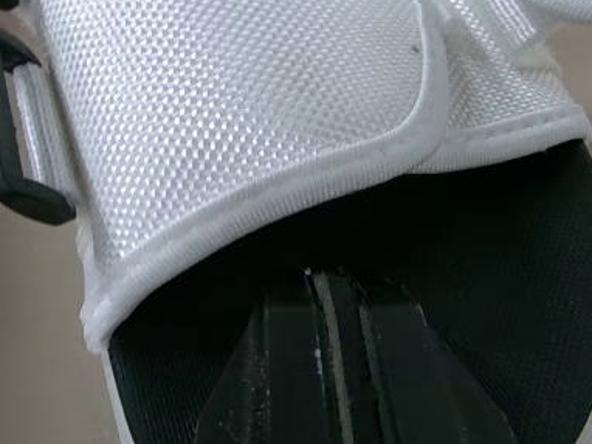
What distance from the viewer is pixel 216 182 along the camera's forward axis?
0.080 m

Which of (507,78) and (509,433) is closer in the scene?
(509,433)

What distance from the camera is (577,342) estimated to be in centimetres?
9.8

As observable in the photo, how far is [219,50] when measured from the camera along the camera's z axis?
0.087m

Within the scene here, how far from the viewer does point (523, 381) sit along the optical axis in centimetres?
9.5

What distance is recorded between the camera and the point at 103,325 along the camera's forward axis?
0.090 meters

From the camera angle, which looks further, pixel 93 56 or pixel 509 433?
pixel 93 56

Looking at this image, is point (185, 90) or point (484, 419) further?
point (185, 90)

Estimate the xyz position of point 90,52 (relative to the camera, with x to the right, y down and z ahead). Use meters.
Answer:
(-0.032, -0.026, 0.092)

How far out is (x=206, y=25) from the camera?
89 millimetres

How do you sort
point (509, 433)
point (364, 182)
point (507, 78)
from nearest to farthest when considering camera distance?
point (509, 433), point (364, 182), point (507, 78)

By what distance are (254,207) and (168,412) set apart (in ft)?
0.116

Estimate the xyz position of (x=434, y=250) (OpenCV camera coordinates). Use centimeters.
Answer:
(2.4, 0.5, 10.4)

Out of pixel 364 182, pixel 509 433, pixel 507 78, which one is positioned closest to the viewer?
pixel 509 433

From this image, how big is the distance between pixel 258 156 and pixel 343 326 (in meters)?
0.025

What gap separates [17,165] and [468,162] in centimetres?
7.2

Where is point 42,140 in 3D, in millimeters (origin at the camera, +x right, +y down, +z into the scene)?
(-37, -12, 88)

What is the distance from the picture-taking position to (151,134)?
84 mm

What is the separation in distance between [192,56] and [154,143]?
0.046 ft

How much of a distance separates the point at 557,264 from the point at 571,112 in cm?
3.0

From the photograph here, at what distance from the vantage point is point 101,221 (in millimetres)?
86

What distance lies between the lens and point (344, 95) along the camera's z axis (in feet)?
0.284

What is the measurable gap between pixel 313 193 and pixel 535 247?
0.047 m
